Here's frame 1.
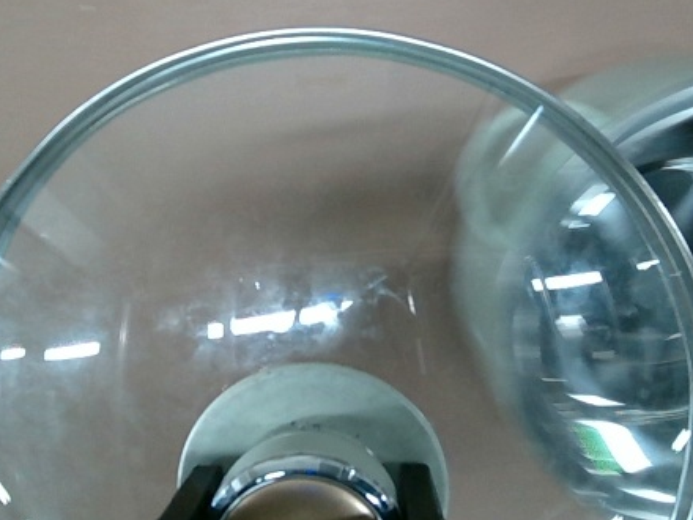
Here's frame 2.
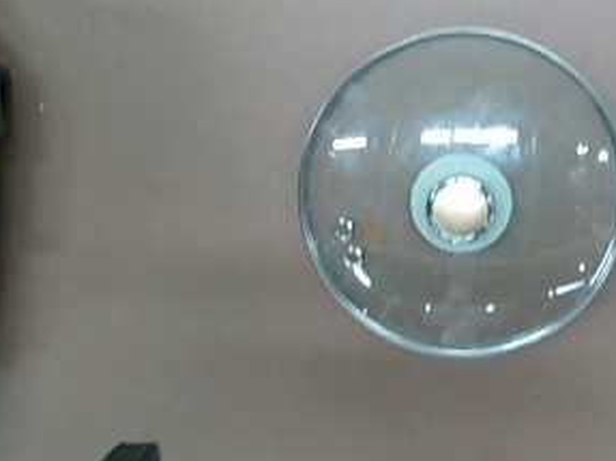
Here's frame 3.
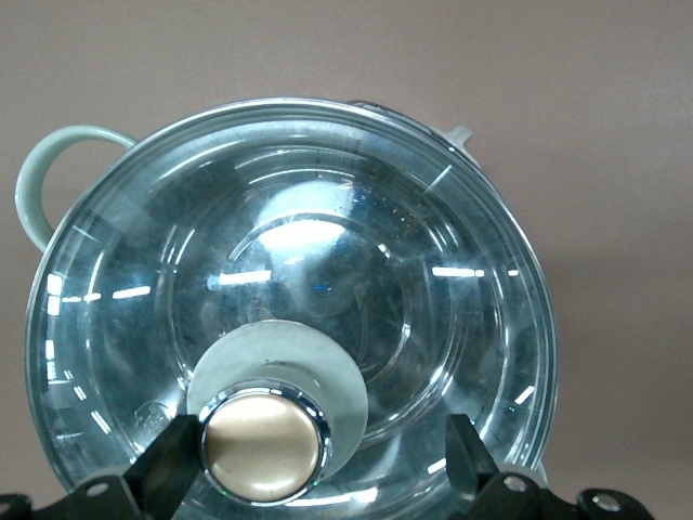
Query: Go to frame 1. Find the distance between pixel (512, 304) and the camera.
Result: 256 millimeters
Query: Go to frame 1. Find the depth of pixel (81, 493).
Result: 232 millimeters
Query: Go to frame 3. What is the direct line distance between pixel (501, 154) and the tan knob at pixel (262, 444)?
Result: 262 millimeters
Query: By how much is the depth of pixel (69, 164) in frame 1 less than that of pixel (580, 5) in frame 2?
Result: 245 millimeters
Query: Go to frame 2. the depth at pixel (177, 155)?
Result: 636 millimeters
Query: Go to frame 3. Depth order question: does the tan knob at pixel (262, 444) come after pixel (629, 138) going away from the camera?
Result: No
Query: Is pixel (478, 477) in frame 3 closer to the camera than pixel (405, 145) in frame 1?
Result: Yes
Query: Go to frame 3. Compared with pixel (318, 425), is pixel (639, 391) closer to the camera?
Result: No
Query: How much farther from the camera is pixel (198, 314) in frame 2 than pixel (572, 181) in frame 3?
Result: 345 millimeters
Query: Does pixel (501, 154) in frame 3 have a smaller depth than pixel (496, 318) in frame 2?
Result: Yes
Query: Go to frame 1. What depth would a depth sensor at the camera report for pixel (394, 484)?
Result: 152 millimeters
